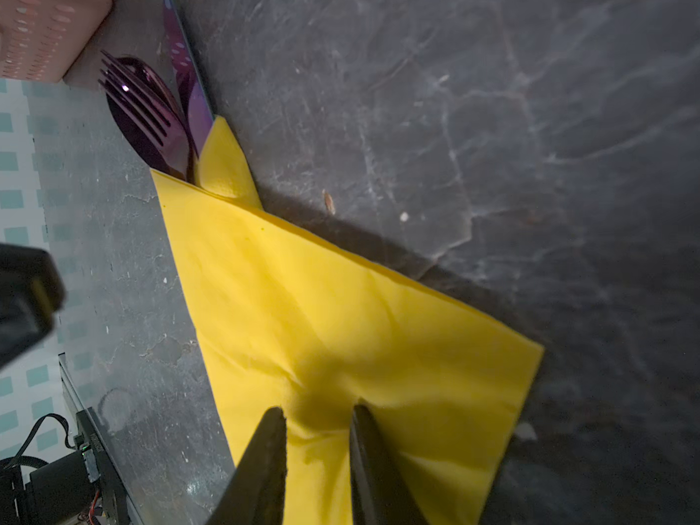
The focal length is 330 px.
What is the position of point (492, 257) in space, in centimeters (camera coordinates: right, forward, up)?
(2.8, 6.9, 0.1)

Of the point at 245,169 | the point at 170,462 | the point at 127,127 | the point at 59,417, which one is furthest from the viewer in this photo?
the point at 59,417

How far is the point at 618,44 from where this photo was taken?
52mm

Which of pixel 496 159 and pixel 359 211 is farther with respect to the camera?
pixel 359 211

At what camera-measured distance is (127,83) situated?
0.426 ft

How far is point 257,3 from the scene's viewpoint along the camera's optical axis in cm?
10.0

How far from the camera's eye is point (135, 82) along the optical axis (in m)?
0.128

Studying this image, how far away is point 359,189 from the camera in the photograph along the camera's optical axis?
87 millimetres

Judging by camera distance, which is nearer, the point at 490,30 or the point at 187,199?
the point at 490,30

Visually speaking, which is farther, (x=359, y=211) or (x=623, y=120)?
(x=359, y=211)

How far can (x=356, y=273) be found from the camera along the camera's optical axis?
85 mm

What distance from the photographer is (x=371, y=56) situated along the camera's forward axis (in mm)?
78

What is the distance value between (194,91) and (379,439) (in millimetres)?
128

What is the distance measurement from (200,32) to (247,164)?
0.190 ft

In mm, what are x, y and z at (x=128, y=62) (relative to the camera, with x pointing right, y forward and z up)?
(-93, 127, 79)

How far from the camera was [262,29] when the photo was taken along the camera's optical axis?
10.0cm

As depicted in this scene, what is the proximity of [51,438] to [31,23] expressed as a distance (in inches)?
28.45

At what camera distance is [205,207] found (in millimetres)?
119

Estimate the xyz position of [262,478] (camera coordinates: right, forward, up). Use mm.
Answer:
(-18, 69, -41)

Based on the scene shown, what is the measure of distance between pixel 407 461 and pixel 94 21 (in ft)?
0.888

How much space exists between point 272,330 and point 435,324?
0.056 meters

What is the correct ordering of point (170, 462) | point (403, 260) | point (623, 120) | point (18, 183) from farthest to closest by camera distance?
point (18, 183) → point (170, 462) → point (403, 260) → point (623, 120)
